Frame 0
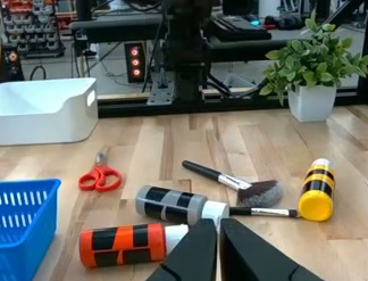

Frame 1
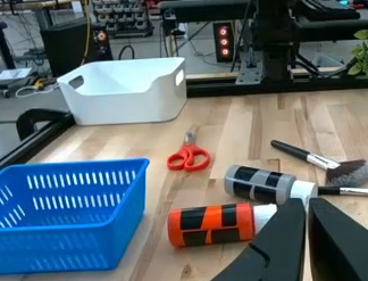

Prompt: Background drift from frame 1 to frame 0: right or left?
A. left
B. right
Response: A.

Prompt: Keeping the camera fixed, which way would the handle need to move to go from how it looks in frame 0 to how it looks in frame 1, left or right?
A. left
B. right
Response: B.

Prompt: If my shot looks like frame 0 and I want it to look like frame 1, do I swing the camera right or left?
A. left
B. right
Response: A.

